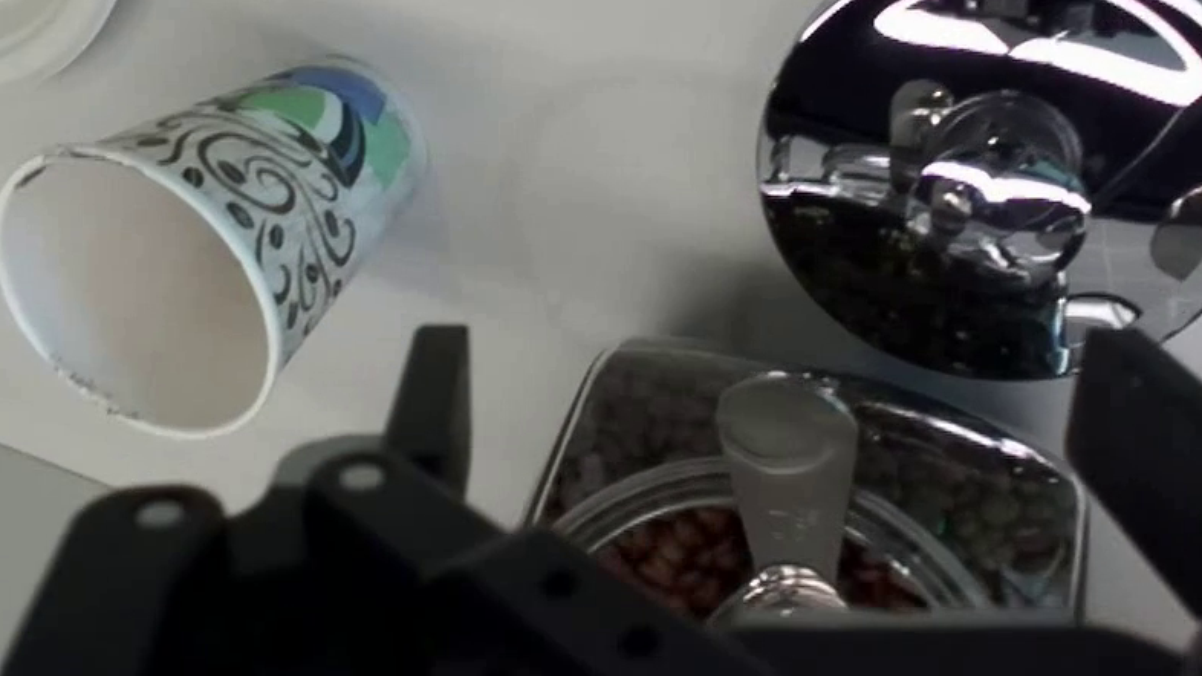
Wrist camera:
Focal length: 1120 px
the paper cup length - 112 mm
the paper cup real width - 72 mm
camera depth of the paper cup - 330 mm
